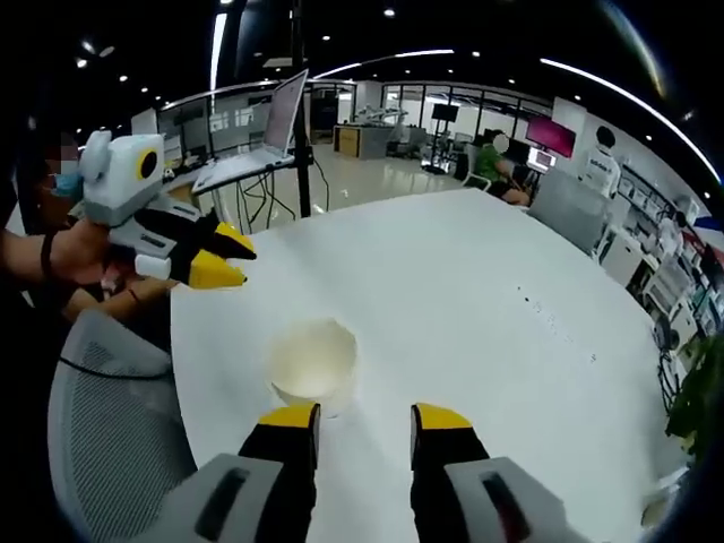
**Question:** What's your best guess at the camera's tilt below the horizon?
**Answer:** About 38 deg.

